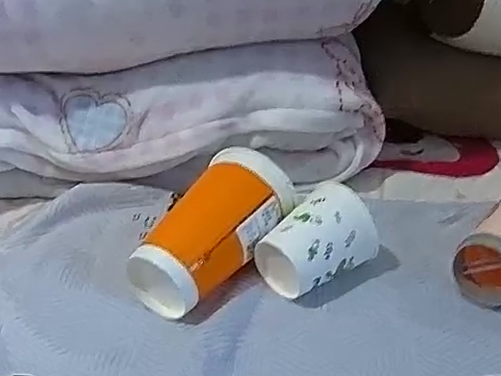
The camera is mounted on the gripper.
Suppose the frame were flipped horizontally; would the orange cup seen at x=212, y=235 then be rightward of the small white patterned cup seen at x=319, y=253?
yes
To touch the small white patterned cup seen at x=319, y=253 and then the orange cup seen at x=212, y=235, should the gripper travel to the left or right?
left
